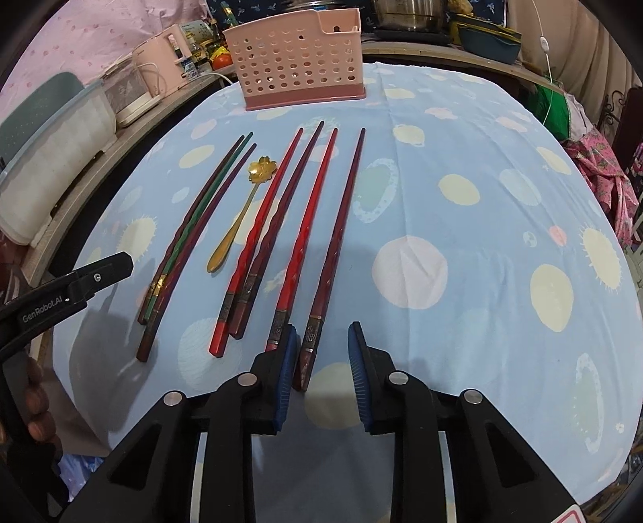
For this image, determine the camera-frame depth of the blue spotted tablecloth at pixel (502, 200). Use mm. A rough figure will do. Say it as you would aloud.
one hundred fifty-six millimetres
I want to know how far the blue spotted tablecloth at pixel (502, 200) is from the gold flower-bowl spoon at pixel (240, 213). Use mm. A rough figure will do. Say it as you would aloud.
two hundred thirteen millimetres
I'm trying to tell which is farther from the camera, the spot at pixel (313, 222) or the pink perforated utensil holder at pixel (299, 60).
the pink perforated utensil holder at pixel (299, 60)
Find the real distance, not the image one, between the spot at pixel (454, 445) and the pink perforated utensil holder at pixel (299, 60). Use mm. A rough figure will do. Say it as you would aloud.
three hundred ninety-four millimetres
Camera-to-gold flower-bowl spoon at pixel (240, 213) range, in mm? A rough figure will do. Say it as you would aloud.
one hundred ninety-two millimetres
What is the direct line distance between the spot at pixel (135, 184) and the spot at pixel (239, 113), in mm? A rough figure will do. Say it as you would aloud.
one hundred ninety-three millimetres
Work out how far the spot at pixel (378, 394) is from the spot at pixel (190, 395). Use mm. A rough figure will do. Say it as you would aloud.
one hundred fourteen millimetres
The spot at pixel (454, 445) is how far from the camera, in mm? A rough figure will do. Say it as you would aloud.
fifty-six millimetres
